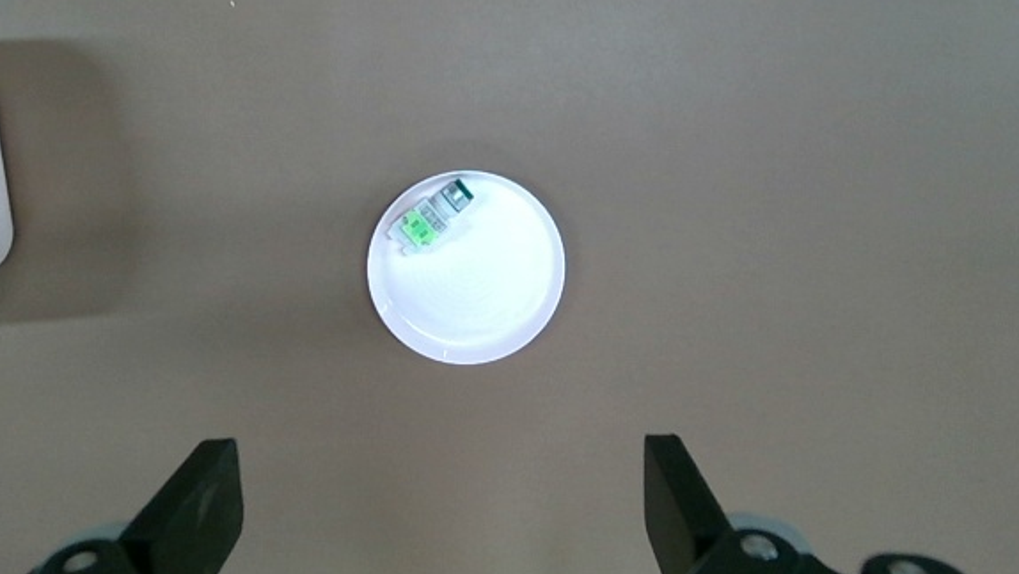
Q1. The white plate seen at (469, 302) width? Use a full sentence.
A1. The width of the white plate seen at (469, 302) is 184 millimeters.

Q2. I'd like the distance from the camera to the white plate seen at (469, 302). Use a full sentence.
A2. The camera's distance to the white plate seen at (469, 302) comes out to 662 millimeters.

